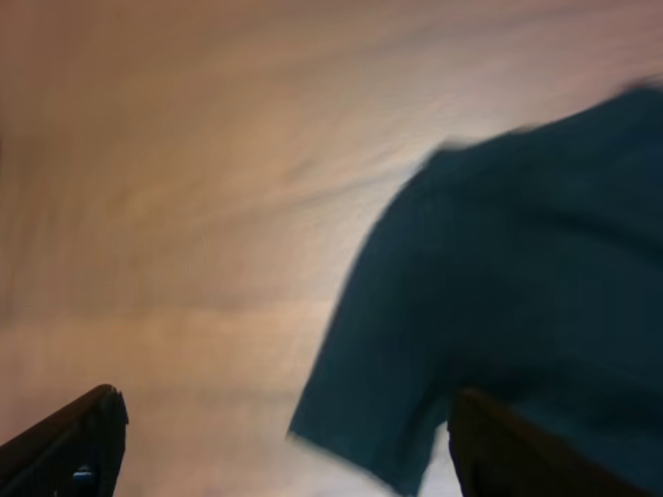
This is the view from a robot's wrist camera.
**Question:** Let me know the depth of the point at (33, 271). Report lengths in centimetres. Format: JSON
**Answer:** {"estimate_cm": 44.0}

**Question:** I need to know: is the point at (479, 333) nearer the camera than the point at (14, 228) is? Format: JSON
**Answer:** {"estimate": true}

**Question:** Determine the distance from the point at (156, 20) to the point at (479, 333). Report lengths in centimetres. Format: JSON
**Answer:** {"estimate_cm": 40.7}

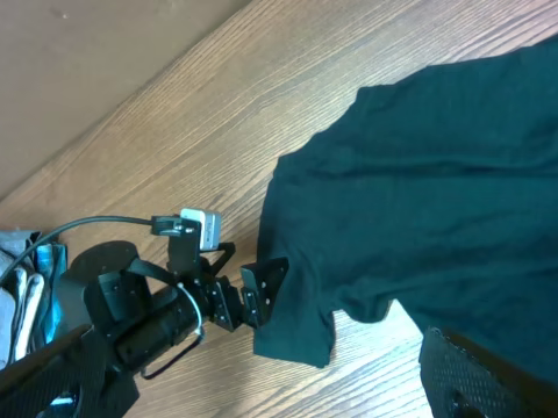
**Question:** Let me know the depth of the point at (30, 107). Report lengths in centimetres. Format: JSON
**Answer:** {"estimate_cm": 58.2}

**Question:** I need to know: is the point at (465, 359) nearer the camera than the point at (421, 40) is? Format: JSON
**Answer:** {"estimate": true}

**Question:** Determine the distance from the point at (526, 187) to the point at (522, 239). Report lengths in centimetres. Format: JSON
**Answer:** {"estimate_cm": 5.4}

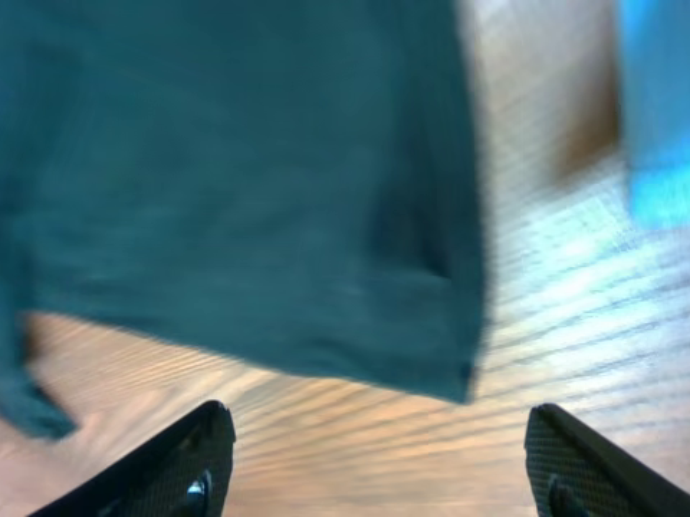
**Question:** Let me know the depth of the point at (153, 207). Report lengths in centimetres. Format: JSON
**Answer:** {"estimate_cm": 18.0}

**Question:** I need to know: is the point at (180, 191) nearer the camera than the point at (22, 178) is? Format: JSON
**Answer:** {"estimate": true}

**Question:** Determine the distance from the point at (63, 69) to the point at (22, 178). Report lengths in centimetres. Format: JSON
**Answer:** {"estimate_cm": 7.1}

